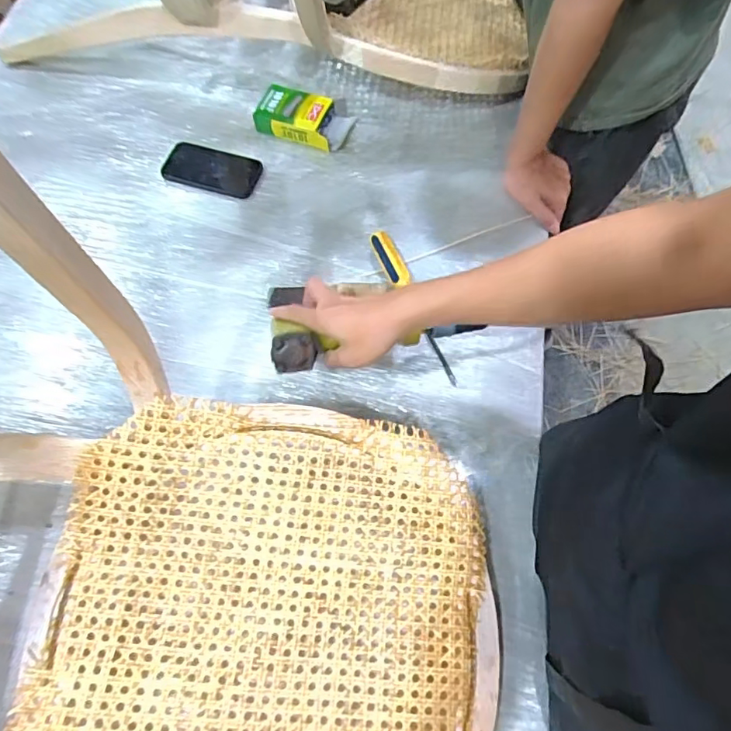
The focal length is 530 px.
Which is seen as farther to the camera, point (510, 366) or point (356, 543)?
point (510, 366)

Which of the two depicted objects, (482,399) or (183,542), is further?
(482,399)

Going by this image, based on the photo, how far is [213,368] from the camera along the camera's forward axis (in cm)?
68.5

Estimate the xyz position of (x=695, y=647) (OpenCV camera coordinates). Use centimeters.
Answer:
(17.7, 15.2, 28.4)

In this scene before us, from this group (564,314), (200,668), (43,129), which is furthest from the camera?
(43,129)

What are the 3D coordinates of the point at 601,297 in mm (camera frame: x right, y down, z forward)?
(190, -54, 425)

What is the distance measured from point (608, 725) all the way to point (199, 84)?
3.233ft

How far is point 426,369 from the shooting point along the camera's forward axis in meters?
0.686

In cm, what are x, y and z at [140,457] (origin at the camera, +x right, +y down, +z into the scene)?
(-22.2, 9.1, 52.2)

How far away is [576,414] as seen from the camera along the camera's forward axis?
144.2 cm

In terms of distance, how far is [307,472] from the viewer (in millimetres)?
547

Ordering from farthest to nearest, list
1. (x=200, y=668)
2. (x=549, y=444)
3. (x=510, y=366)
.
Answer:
(x=510, y=366) → (x=549, y=444) → (x=200, y=668)

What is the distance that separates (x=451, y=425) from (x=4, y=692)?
0.552 m

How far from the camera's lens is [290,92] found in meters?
0.820

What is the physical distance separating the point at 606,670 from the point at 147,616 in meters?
0.404

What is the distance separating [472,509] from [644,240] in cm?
32.7

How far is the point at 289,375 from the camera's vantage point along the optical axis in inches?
26.65

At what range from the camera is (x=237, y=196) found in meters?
0.797

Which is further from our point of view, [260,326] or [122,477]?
[260,326]

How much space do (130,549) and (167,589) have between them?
0.052 metres

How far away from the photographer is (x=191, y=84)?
2.868ft

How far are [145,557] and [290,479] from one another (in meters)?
0.157

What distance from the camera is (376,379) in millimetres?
680
